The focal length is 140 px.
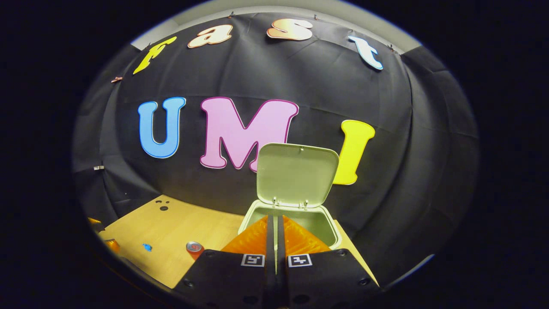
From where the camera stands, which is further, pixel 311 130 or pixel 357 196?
pixel 357 196

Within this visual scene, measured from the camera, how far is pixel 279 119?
0.446 metres

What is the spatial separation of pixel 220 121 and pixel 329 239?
0.510 meters

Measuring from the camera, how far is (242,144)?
47.6 cm

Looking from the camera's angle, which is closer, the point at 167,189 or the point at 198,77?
the point at 198,77

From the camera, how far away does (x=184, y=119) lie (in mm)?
438

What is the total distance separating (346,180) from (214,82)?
682mm

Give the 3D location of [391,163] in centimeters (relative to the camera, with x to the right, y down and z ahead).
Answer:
(55.0, 2.7, 47.8)

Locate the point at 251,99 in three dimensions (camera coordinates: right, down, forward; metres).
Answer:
(-0.077, -0.226, 0.427)

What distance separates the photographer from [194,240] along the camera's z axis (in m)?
0.407

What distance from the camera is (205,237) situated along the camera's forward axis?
445 millimetres

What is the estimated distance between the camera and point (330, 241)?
22.1 cm

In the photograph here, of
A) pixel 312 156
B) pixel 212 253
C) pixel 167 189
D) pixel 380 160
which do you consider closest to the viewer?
pixel 212 253

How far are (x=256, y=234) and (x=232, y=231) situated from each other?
53.9 cm

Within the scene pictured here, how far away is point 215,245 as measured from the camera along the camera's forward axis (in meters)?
0.412

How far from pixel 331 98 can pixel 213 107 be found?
0.421 m

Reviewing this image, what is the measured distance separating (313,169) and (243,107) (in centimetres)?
32.2

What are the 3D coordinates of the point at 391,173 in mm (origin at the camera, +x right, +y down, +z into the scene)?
(567, 82, 490)

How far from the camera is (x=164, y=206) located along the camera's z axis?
573 mm

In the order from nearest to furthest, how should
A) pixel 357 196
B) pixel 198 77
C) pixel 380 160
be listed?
pixel 198 77 < pixel 380 160 < pixel 357 196

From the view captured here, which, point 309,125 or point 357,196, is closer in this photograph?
point 309,125

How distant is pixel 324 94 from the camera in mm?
416

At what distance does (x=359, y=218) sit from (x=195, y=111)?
3.183 ft
